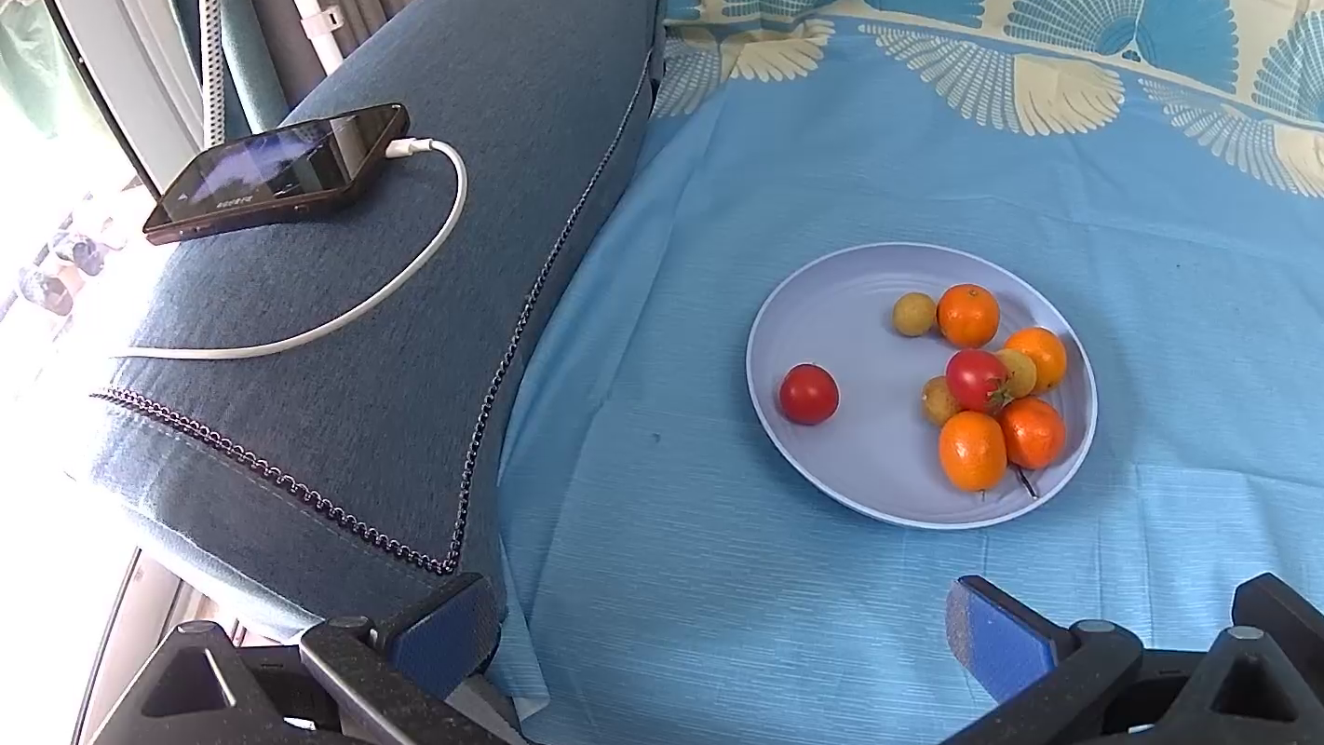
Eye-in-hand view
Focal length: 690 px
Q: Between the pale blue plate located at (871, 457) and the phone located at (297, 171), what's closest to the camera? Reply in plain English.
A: Of the pale blue plate located at (871, 457) and the phone located at (297, 171), nearest the camera position is the phone.
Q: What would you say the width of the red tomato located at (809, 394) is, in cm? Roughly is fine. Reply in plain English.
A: Width-wise, the red tomato located at (809, 394) comes in at 3 cm.
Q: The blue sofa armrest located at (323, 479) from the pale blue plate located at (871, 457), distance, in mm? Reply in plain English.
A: The Euclidean distance from the blue sofa armrest located at (323, 479) to the pale blue plate located at (871, 457) measures 255 mm.
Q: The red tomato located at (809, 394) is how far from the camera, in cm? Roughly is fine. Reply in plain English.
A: The range from the camera to the red tomato located at (809, 394) is 35 cm.
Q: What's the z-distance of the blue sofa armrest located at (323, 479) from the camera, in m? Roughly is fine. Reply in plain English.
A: The blue sofa armrest located at (323, 479) appears at a camera distance of 0.23 m.
